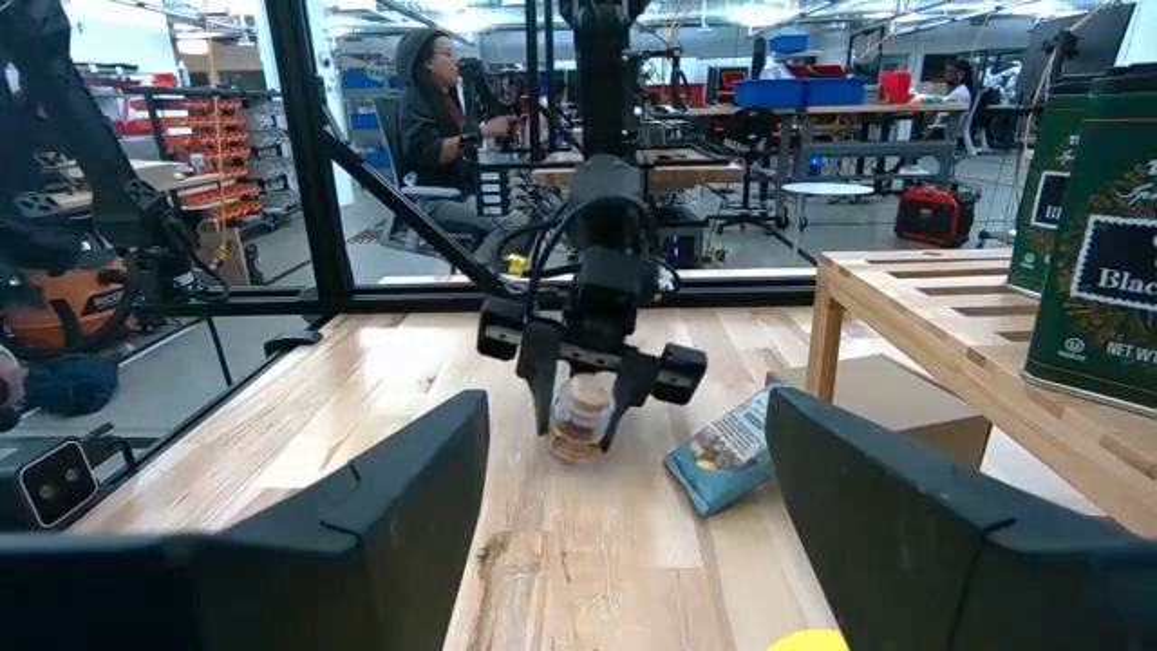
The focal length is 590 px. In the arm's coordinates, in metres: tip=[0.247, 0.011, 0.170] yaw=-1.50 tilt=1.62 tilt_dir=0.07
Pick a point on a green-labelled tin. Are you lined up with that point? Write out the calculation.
Green-labelled tin: pixel (1094, 335)
Going straight down, the gripper lands: below the image
Gap right in the image ≈ 0.127 m
Gap up in the image ≈ 0.047 m
Image right, in the arm's axes = (cos(yaw), sin(yaw)) = (cos(-1.50), sin(-1.50)) = (0.071, -0.997)
Image up, in the arm's axes = (-sin(yaw), cos(yaw)) = (0.997, 0.071)
Move = gap right × image right + gap up × image up = 0.127 × (0.071, -0.997) + 0.047 × (0.997, 0.071) = (0.056, -0.123) m
New position = tip + move = (0.247, 0.011) + (0.056, -0.123) = (0.303, -0.112) m
Length of the move = √(0.056² + (-0.123)²) = 0.135 m
Lined up (within 0.02 m)? 0.135 ≥ 0.02, so no
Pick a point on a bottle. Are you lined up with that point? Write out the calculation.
Bottle: pixel (584, 400)
Going straight down, the gripper lands: below the image
Gap right in the image ≈ -0.008 m
Gap up in the image ≈ 0.265 m
Image right, in the arm's axes = (cos(yaw), sin(yaw)) = (cos(-1.50), sin(-1.50)) = (0.071, -0.997)
Image up, in the arm's axes = (-sin(yaw), cos(yaw)) = (0.997, 0.071)
Move = gap right × image right + gap up × image up = -0.008 × (0.071, -0.997) + 0.265 × (0.997, 0.071) = (0.264, 0.027) m
New position = tip + move = (0.247, 0.011) + (0.264, 0.027) = (0.511, 0.038) m
Length of the move = √(0.264² + 0.027²) = 0.265 m
Lined up (within 0.02 m)? 0.265 ≥ 0.02, so no
